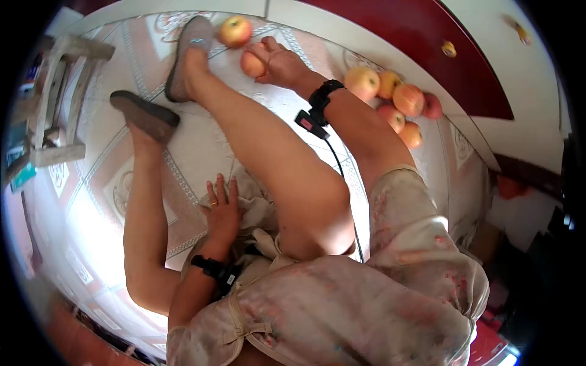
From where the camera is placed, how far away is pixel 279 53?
0.315 metres

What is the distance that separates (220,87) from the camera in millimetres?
303

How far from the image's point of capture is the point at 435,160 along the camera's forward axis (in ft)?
1.917

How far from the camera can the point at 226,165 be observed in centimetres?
46.8

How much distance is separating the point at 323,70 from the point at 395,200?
412 mm

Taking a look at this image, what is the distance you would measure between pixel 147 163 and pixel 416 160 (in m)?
0.804

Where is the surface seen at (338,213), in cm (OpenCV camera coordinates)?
(7.0, 4.7, 26.4)

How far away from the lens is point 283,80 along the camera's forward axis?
0.328m

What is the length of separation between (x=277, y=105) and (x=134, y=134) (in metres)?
0.364

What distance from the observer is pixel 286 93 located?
0.445 meters

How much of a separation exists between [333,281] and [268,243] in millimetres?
244

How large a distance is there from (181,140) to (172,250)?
35.4 cm

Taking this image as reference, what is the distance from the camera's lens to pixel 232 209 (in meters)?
0.435

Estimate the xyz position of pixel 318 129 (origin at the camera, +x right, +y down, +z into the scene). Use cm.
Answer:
(5.0, -9.4, 33.0)

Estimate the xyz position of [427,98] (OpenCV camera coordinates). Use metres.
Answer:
(0.440, -0.267, 0.440)

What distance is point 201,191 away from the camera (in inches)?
18.57

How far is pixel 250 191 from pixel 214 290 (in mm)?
252

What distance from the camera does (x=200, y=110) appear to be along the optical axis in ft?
1.391
